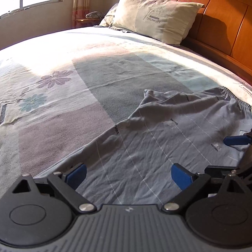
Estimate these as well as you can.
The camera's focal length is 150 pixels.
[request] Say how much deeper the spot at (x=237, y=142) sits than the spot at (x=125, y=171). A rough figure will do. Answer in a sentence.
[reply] Subtracting the depth of the spot at (x=125, y=171) from that of the spot at (x=237, y=142) gives 3 centimetres.
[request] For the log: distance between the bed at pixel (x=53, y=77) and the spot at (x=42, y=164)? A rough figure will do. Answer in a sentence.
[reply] Going straight from the bed at pixel (x=53, y=77) to the spot at (x=42, y=164) covers 27 centimetres.
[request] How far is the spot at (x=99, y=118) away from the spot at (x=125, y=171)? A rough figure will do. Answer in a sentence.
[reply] Measured in 3D, the distance from the spot at (x=99, y=118) to the spot at (x=125, y=171) is 11 centimetres.
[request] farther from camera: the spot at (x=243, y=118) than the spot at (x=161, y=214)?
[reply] yep
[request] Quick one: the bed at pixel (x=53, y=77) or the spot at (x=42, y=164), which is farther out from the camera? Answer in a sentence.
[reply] Measured from the camera, the farther of the spot at (x=42, y=164) and the bed at pixel (x=53, y=77) is the bed at pixel (x=53, y=77).
